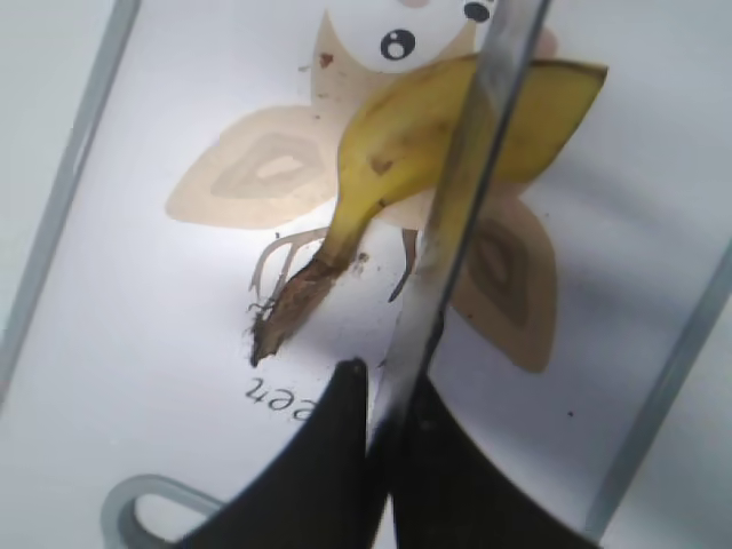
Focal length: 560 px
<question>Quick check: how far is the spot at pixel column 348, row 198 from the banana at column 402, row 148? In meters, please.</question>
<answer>0.023 m</answer>
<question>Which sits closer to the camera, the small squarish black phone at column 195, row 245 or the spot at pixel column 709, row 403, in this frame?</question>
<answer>Not in view</answer>
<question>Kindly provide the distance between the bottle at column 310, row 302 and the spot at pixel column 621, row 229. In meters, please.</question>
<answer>Not found</answer>
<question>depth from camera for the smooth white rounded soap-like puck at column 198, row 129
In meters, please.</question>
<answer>Not in view</answer>
